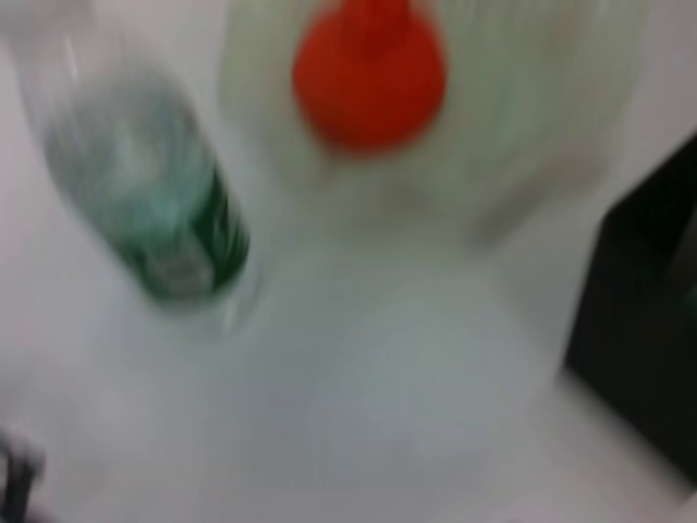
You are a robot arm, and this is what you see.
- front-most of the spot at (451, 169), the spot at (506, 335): the spot at (506, 335)
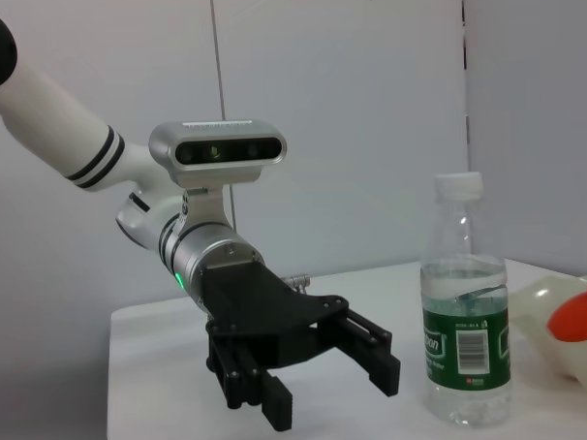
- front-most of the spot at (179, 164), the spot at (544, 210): the spot at (179, 164)
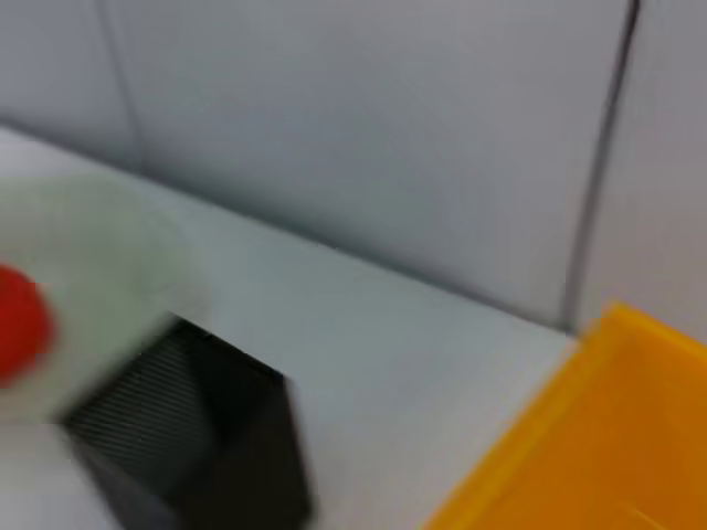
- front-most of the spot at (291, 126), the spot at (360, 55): the spot at (360, 55)
